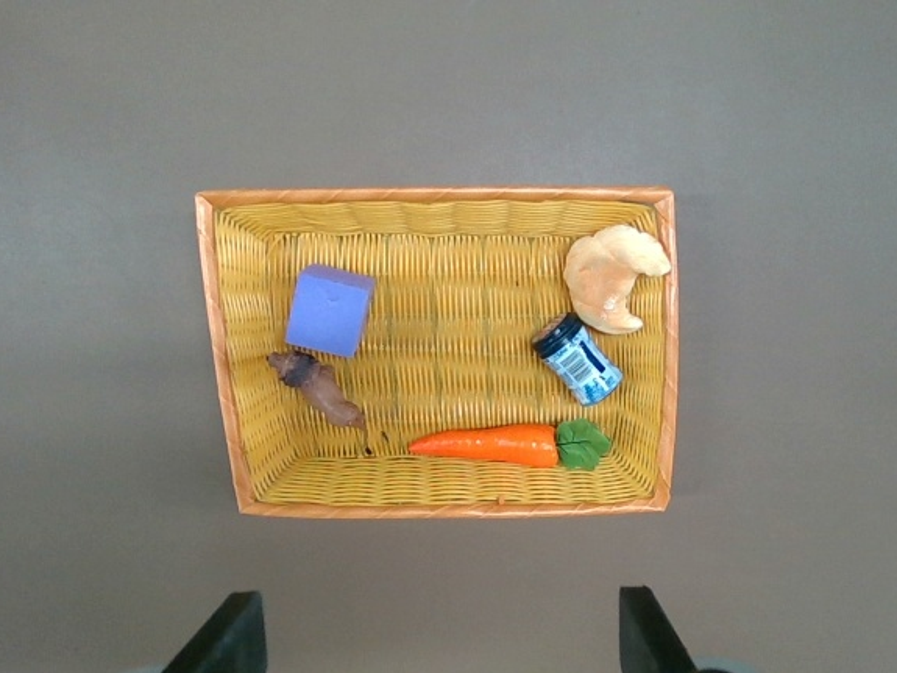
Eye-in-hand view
How broad is the brown basket?
Answer: Approximately 15.4 inches.
Let me know the depth of the brown basket.
Answer: Approximately 22.0 inches.
Tell me the distance between the camera and the purple block.
Answer: Approximately 19.6 inches.
